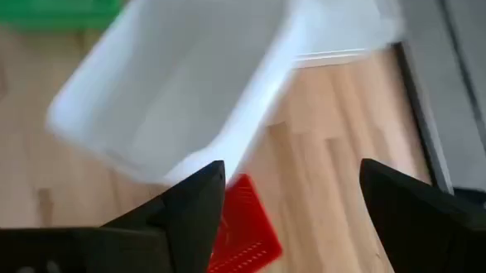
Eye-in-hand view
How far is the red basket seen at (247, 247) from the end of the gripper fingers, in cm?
26.8 cm
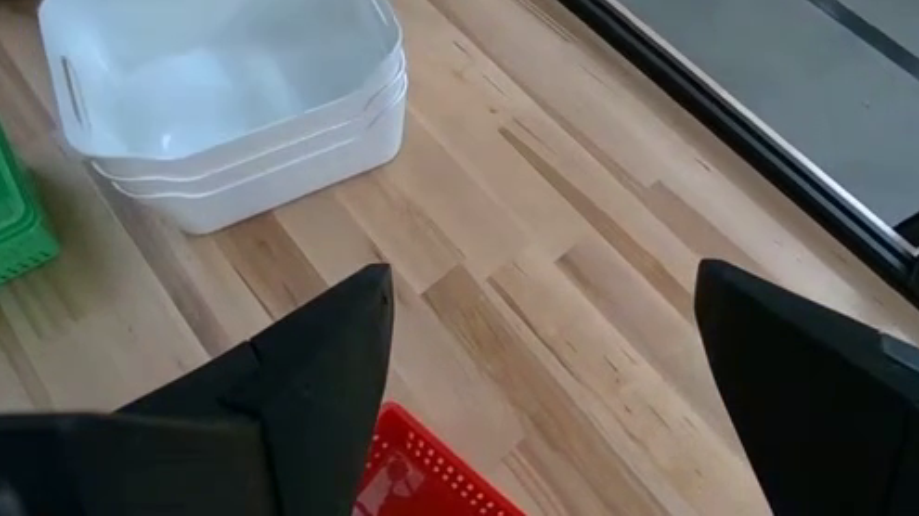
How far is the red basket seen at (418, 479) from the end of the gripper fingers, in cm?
28.3 cm
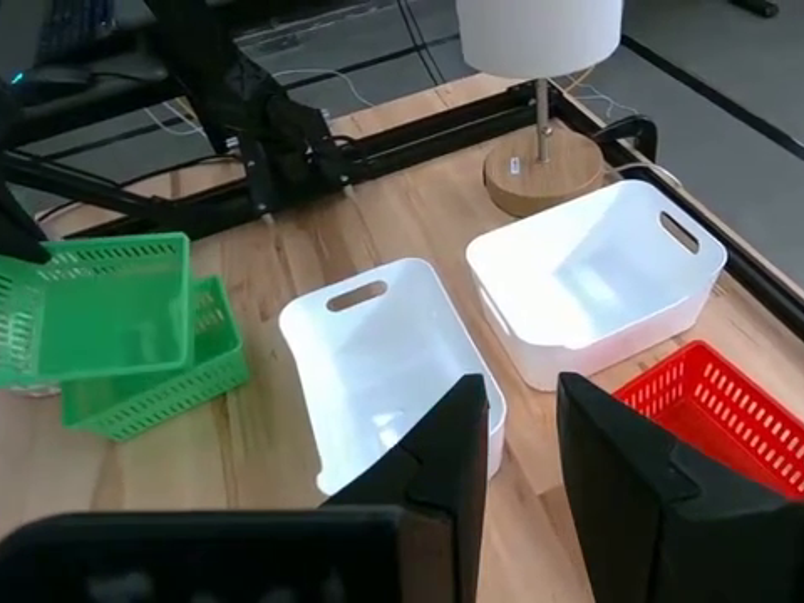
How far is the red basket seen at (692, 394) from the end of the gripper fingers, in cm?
38.4 cm
